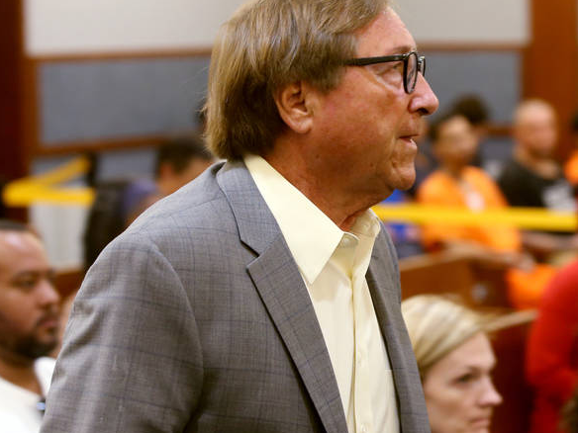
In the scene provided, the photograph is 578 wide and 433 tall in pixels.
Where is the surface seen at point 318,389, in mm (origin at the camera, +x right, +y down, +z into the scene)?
(33, 196, 2758)

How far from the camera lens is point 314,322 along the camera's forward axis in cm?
283

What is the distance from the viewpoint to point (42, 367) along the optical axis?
5.90 m

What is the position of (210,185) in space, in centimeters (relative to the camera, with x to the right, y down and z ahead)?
(-10, -4, 297)

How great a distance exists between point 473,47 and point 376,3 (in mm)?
16196

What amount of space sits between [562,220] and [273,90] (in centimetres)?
891

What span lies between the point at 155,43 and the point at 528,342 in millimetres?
11030

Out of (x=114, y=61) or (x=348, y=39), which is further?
(x=114, y=61)

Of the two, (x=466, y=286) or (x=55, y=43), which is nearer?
(x=466, y=286)

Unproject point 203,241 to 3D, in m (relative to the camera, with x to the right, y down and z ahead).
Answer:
(-0.10, 0.03, 2.74)

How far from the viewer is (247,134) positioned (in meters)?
3.00

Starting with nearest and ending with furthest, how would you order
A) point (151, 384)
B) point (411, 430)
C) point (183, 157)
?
point (151, 384) → point (411, 430) → point (183, 157)

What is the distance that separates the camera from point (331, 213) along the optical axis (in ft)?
9.85

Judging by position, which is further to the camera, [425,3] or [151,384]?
[425,3]

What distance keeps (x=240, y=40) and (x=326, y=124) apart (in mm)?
153

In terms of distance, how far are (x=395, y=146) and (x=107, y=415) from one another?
57 cm

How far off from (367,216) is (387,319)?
5.7 inches

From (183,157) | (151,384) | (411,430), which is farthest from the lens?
(183,157)

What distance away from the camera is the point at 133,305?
2623 millimetres

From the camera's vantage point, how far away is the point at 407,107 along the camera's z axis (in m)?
2.97

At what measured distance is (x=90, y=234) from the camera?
9.21 metres

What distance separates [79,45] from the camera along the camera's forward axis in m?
17.3

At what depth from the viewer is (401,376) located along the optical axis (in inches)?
124
